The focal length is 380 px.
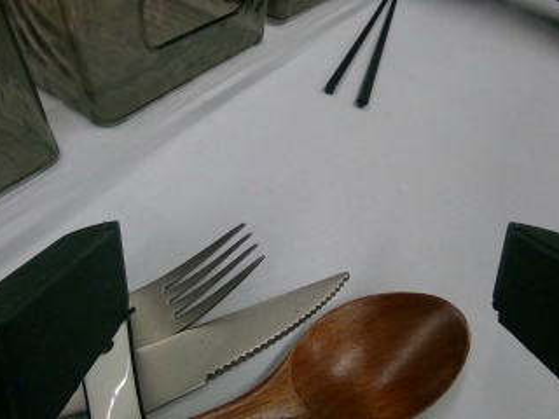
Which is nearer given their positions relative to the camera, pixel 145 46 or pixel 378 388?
pixel 378 388

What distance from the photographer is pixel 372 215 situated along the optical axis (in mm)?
186

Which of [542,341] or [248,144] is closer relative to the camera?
[542,341]

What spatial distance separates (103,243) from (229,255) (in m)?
0.083

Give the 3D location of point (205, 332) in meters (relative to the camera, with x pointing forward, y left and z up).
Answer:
(0.135, 0.027, -0.044)

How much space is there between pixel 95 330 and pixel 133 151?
0.440 ft

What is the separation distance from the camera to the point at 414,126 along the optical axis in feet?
0.791

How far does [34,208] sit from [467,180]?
220 millimetres

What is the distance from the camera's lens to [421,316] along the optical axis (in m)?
0.137

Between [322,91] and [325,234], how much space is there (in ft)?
0.391

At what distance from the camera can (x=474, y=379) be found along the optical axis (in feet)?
0.459

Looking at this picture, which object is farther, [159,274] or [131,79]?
[131,79]

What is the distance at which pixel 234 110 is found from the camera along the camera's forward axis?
0.225 m

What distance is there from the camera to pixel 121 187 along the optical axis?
0.176 metres

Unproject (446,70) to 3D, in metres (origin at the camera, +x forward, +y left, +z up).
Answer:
(0.298, -0.131, 0.109)

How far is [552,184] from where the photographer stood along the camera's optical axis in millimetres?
223

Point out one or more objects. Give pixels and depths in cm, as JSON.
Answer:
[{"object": "spoon", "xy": [360, 355], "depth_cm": 13.1}]

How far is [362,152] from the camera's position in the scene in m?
0.217
